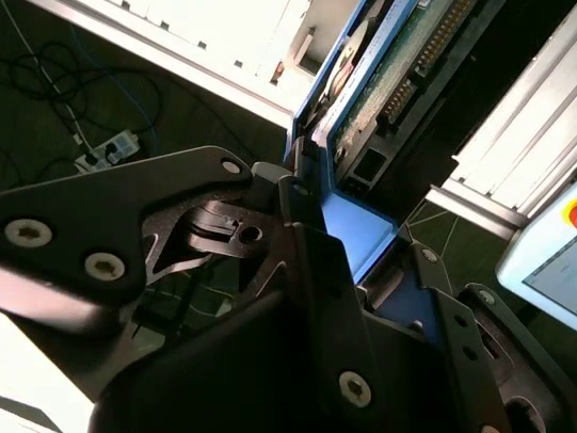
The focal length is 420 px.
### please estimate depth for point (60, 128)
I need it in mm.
1393

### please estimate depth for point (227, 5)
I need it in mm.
405

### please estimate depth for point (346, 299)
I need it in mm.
83

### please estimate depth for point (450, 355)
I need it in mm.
84

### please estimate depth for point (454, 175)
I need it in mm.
477

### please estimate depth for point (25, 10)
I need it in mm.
1222

